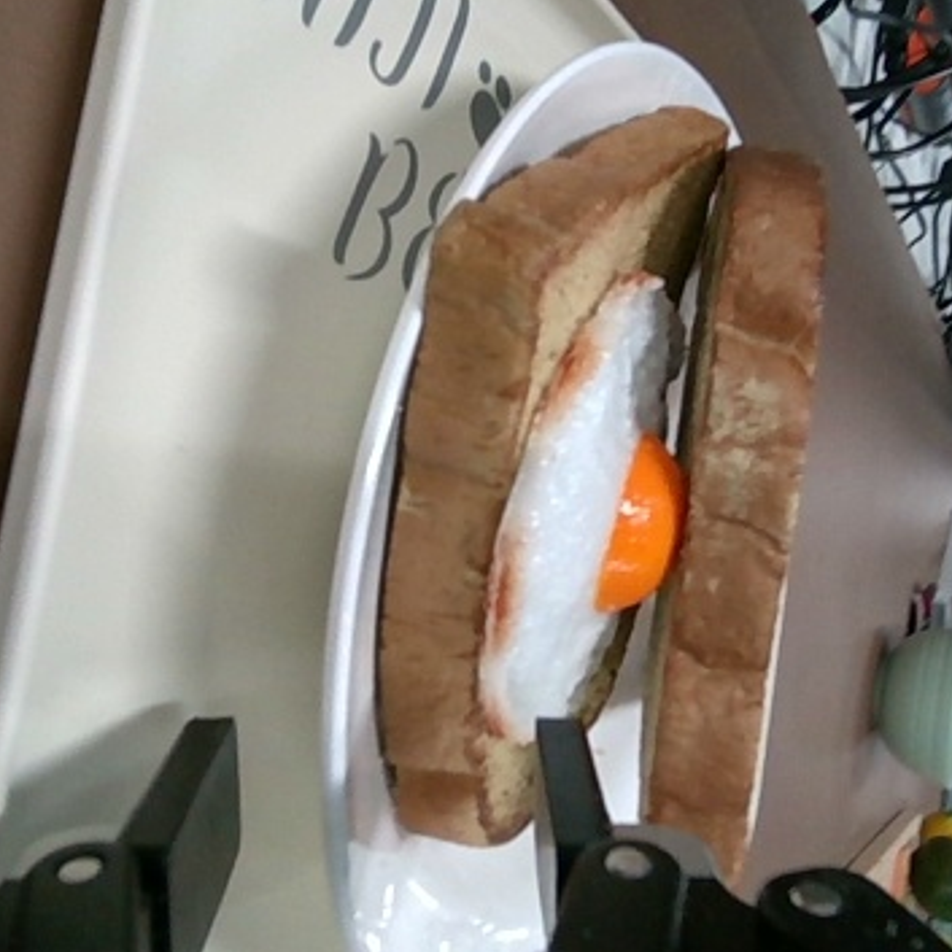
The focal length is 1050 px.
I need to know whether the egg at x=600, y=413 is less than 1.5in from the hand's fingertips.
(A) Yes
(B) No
(B)
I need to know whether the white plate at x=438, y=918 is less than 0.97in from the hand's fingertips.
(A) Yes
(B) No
(B)
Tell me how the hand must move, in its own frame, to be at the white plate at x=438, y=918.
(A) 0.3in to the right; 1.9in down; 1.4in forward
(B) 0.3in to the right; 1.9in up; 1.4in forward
(A)
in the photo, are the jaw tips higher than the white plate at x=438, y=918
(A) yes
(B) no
(A)
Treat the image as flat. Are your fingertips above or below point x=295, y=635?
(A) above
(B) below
(B)
